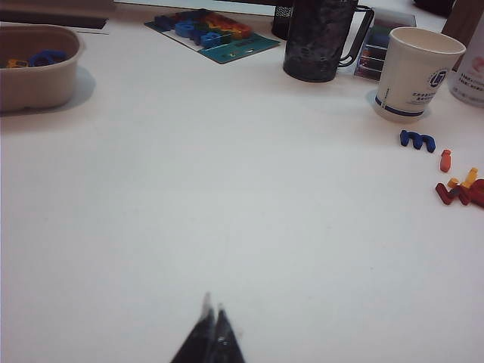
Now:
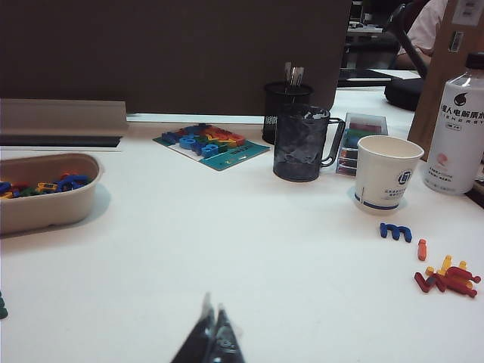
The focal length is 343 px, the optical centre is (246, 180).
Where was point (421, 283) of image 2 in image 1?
[443, 194]
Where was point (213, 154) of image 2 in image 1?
[214, 45]
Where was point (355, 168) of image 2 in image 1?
[377, 69]
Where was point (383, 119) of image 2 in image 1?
[413, 18]
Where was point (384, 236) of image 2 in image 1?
[405, 144]
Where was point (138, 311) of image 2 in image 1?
[128, 205]
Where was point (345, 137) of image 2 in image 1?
[370, 33]
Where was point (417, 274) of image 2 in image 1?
[439, 185]
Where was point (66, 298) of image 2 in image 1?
[44, 187]
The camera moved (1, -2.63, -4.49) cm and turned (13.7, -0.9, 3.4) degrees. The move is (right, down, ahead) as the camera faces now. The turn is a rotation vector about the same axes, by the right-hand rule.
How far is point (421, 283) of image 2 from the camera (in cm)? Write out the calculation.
Same point in image 1: (443, 194)
Lens distortion: small
Corrected for the turn = (443, 194) rotated by (-13.7, 0.9, -3.4) degrees = (460, 266)
Parallax in x = 460 - 421 = 39 px
Pixels from centre = 460 - 246 = 214 px
Depth = (focal length * move right - pixels from centre * move ahead) / parallax = (343 * 1 - 214 * (-4.49)) / 39 = (343 - (-960.86)) / 39 = 1303.86 / 39 = 33.4 cm
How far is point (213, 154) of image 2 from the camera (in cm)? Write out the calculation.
Same point in image 1: (214, 45)
Lens distortion: small
Corrected for the turn = (214, 45) rotated by (-13.7, 0.9, -3.4) degrees = (216, 135)
Parallax in y = 135 - 154 = -19 px
Pixels from centre = 135 - 180 = -45 px
Depth = (focal length * move down - pixels from centre * move ahead) / parallax = (343 * (-2.63) - (-45) * (-4.49)) / (-19) = (-902.09 - 202.05) / (-19) = -1104.14 / (-19) = 58.1 cm
